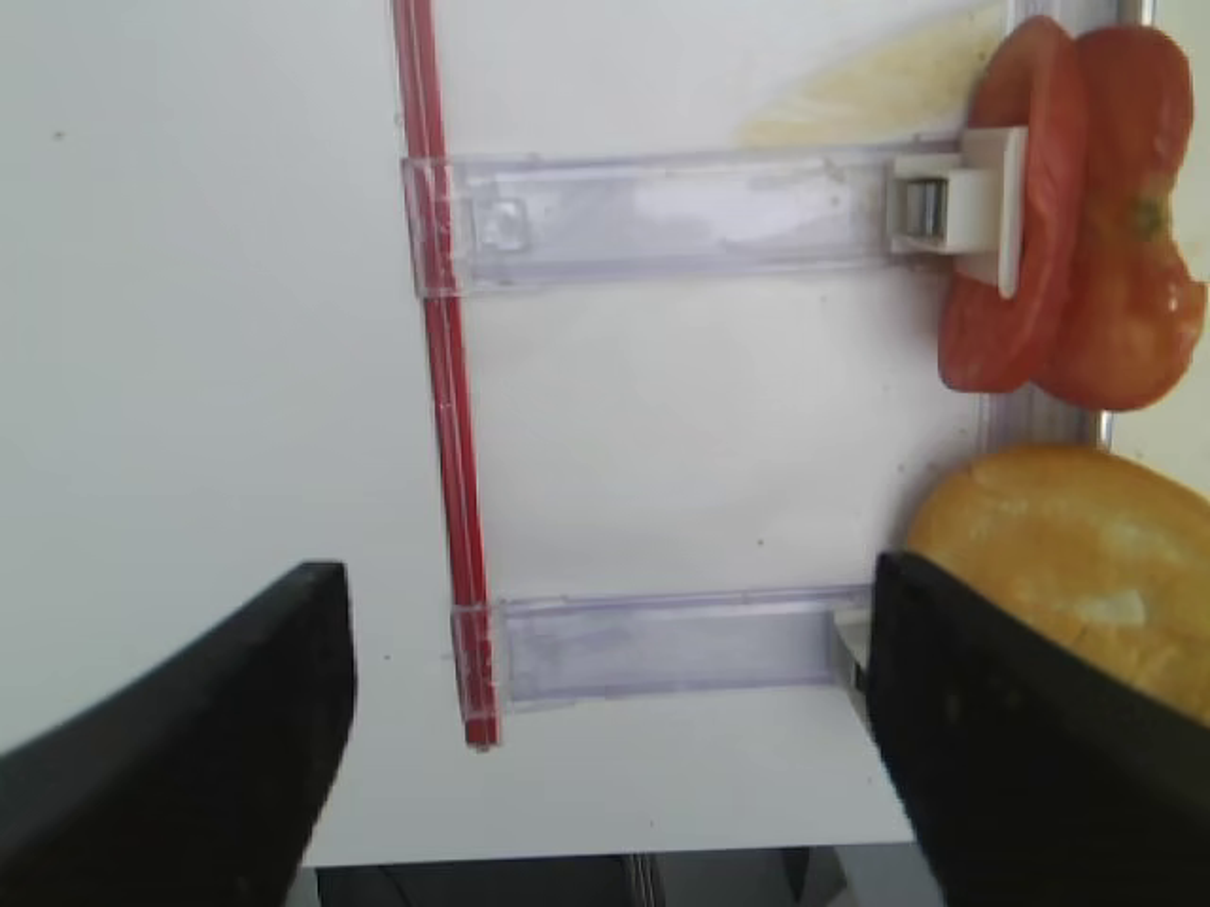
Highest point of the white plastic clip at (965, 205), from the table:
0.052 m.
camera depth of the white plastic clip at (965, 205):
0.220 m.
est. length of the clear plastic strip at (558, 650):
0.105 m.
